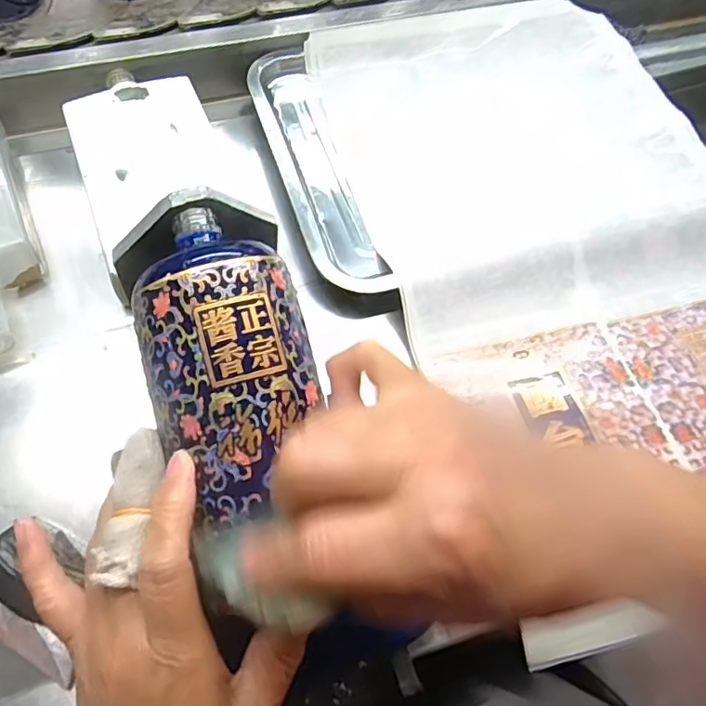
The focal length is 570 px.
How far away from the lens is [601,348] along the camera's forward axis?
1.415ft

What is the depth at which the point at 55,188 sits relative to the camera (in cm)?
42.2

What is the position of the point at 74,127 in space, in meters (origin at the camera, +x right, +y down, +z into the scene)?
(-0.214, -0.173, 0.390)

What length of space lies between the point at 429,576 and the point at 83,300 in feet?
1.069

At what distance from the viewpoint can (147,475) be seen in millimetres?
252

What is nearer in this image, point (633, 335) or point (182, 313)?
point (182, 313)

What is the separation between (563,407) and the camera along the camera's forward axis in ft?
1.348

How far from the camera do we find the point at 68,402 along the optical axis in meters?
0.369

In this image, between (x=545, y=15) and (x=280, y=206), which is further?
(x=545, y=15)

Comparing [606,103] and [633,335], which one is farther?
[606,103]

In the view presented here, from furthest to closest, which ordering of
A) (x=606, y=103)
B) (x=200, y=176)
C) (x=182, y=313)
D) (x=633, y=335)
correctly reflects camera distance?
(x=606, y=103)
(x=633, y=335)
(x=200, y=176)
(x=182, y=313)

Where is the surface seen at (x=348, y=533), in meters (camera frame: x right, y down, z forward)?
(-0.003, 0.054, 0.187)

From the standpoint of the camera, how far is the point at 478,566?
0.186 metres

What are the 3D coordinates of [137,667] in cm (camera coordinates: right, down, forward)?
(-8.4, 11.8, 22.8)

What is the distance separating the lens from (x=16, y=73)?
0.406 meters

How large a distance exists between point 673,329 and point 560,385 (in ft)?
0.338

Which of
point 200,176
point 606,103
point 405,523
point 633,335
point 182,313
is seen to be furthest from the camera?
point 606,103

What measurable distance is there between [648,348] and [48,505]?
417 millimetres

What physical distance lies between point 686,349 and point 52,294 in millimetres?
458

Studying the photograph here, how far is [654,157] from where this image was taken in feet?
1.640

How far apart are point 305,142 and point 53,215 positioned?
8.54 inches

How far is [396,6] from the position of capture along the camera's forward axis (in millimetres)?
514

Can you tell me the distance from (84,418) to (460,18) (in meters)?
0.475
